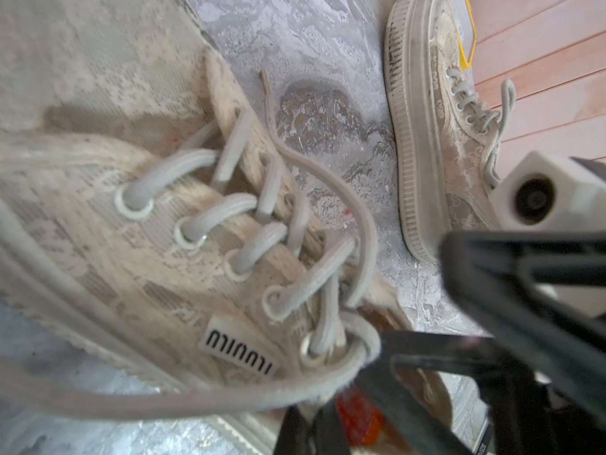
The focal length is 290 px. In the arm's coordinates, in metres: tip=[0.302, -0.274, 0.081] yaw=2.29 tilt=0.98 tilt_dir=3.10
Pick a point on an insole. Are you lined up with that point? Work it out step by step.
Insole: pixel (358, 416)
Going straight down, the gripper lands at: (213, 367)
Error right in the image ≈ 0.005 m
Error up in the image ≈ -0.002 m
Image right, in the arm's axes = (cos(yaw), sin(yaw)) = (cos(2.29), sin(2.29)) = (-0.659, 0.752)
Image up, in the arm's axes = (-sin(yaw), cos(yaw)) = (-0.752, -0.659)
Move = error right × image right + error up × image up = 0.005 × (-0.659, 0.752) + (-0.002) × (-0.752, -0.659) = (-0.002, 0.005) m
Goal = tip + move = (0.302, -0.274) + (-0.002, 0.005) = (0.300, -0.269) m
Distance to move = √((-0.002)² + 0.005²) = 0.005 m
Lined up (within 0.02 m)? 0.005 < 0.02, so yes
